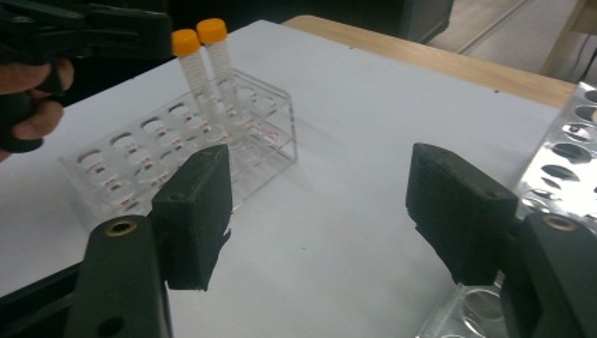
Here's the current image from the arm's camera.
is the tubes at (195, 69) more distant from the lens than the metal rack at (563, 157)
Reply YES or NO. YES
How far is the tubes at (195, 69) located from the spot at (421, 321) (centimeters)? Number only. 23.4
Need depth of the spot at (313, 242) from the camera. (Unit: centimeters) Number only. 22.9
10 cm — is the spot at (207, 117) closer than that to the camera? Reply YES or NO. NO
